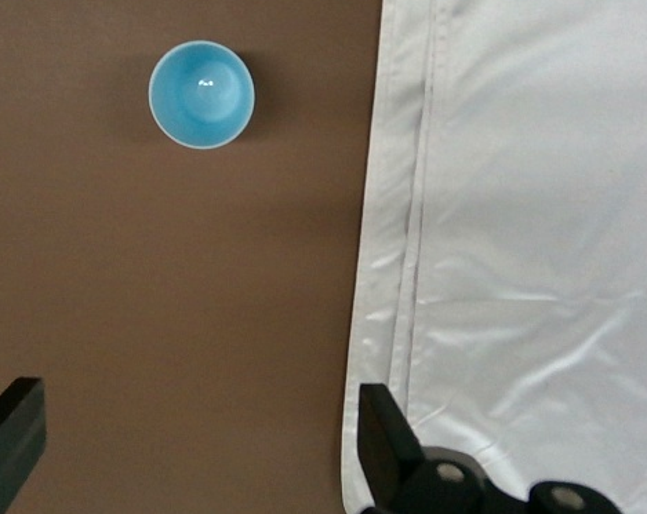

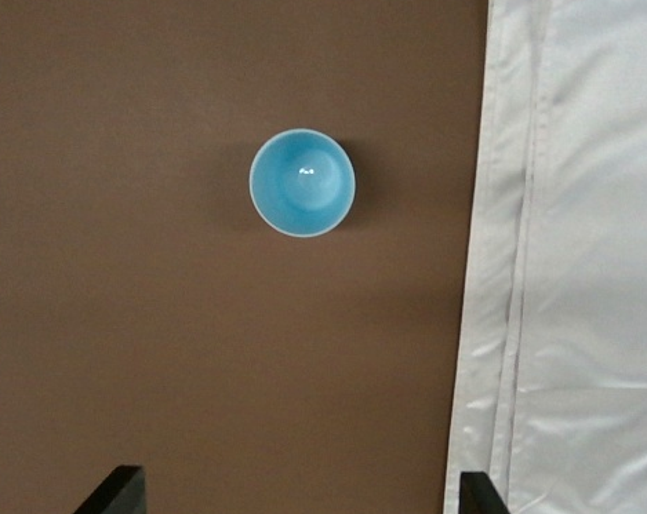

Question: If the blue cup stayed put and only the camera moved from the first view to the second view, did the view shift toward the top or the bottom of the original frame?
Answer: the top

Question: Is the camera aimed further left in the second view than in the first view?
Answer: yes

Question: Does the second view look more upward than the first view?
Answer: yes

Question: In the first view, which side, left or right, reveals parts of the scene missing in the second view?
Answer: right

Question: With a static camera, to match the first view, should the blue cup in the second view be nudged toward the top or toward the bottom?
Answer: toward the top

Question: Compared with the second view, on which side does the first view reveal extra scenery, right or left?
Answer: right

